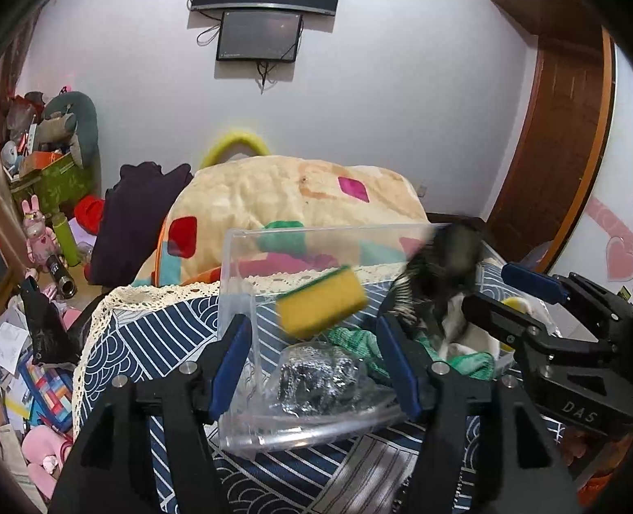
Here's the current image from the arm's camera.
Judge whether the spot at (404, 161) lies more than 320 cm away from the camera. -> no
Of the spot at (196, 154) and the spot at (183, 102), which sits deeper in the scene? Use a full sentence. -> Of the two, the spot at (196, 154) and the spot at (183, 102), the farther is the spot at (196, 154).
The spot at (426, 400) is how far from the camera (cm)? Use a full sentence. -> In camera coordinates, the spot at (426, 400) has a depth of 6.4 cm.
how far apart the spot at (404, 161) and the spot at (426, 400)
I need it in cm. Use a full sentence. -> The segment joining the spot at (404, 161) and the spot at (426, 400) has a length of 171.6 cm.
Distance between the spot at (414, 98) and the spot at (196, 154) please
I need it in cm. Use a full sentence. -> The actual distance between the spot at (414, 98) and the spot at (196, 154) is close to 134.5 cm.
